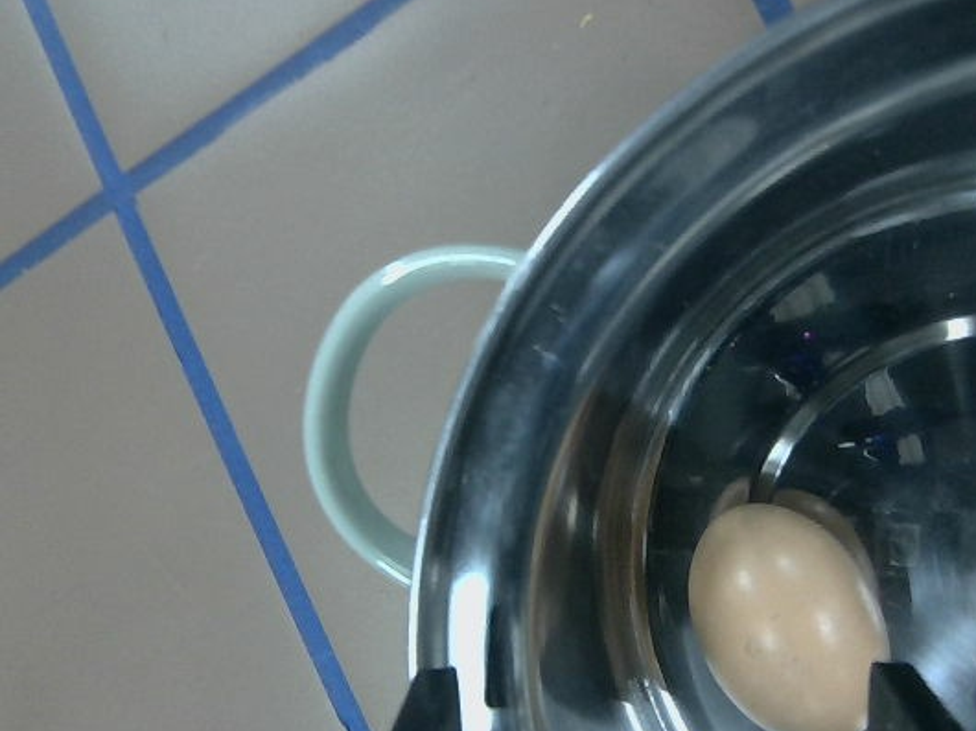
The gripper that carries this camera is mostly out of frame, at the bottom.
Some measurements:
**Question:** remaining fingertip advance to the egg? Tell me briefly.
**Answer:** About 4.9 cm, forward only.

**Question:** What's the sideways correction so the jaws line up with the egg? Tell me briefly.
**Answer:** Probably 3.5 cm right.

